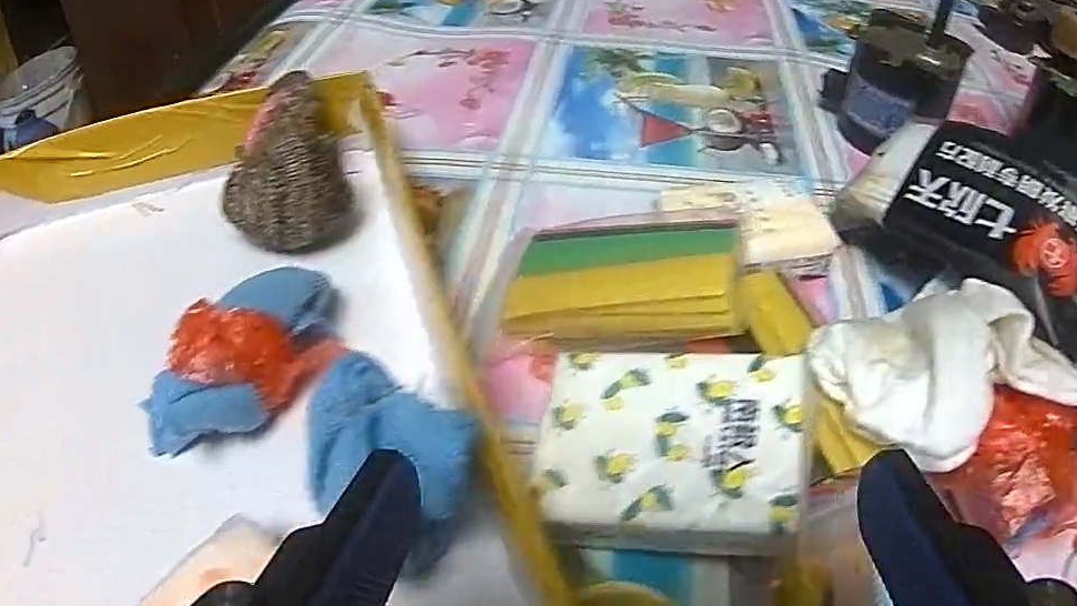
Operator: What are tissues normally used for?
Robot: They are used for wiping hands, faces or small spills.
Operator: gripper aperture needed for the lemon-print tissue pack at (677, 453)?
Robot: The estimated width of the lemon-print tissue pack at (677, 453) is 70 millimetres.
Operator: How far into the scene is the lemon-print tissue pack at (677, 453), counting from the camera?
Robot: The estimated depth of the lemon-print tissue pack at (677, 453) from the camera is 169 millimetres.
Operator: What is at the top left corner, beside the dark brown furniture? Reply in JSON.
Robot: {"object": "white bucket"}
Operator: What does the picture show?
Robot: A gripper reaches over a table with a colourful patterned cover, holding a white tray with yellow edges, blue and white cloths, crumpled red plastic and several packs.
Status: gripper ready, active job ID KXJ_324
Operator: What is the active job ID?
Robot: It is KXJ_324.
